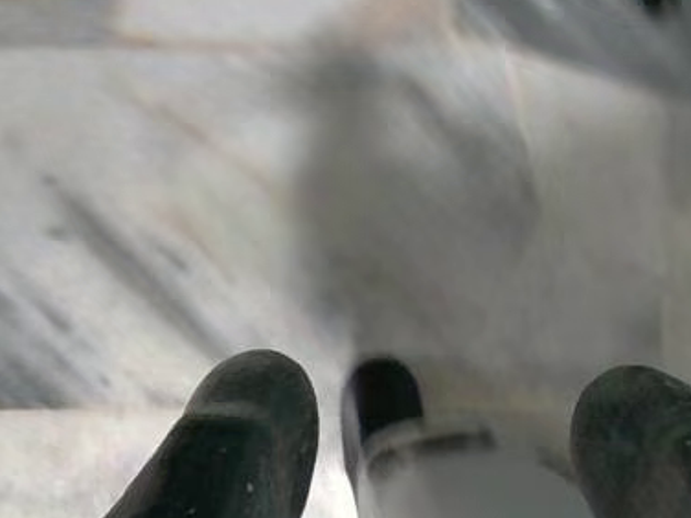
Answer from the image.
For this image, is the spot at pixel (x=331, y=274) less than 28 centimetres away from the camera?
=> no
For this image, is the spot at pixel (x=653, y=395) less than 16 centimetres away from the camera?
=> yes
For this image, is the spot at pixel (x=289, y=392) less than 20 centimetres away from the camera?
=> yes
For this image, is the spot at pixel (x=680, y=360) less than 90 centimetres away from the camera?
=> yes
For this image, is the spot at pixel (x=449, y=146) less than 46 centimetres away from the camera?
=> no
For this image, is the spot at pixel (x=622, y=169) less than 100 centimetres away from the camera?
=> yes
